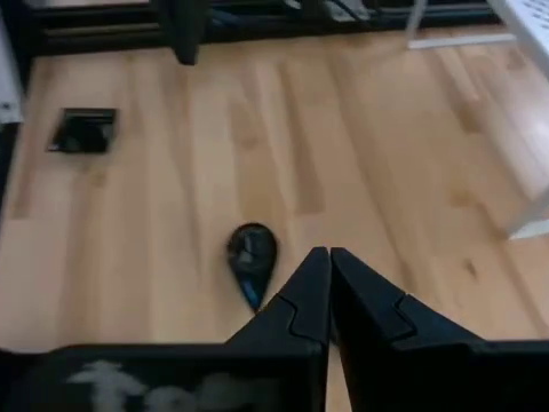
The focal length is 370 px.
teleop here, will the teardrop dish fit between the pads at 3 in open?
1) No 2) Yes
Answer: 2
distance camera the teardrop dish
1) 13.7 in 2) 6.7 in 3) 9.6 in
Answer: 1
